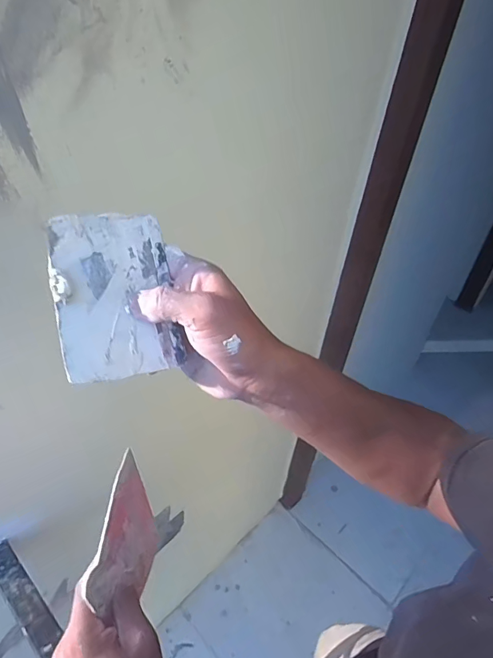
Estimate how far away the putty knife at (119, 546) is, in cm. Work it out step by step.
Opposite edges: (135, 459), (87, 606)
Physical span across the line of sight ≈ 15.1 cm
Apparent span = √((135 − 87)² + (606 − 459)²) = 155 px
Focal length ≈ 420 px
Depth = focal length × physical span / apparent span = 420 × 15.1 / 155 = 40.9 cm
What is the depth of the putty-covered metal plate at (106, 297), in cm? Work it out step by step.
Opposite edges: (100, 214), (129, 377)
Physical span across the line of sight ≈ 11.6 cm
Apparent span = √((129 − 100)² + (377 − 214)²) = 166 px
Depth = focal length × physical span / apparent span = 420 × 11.6 / 166 = 29.3 cm
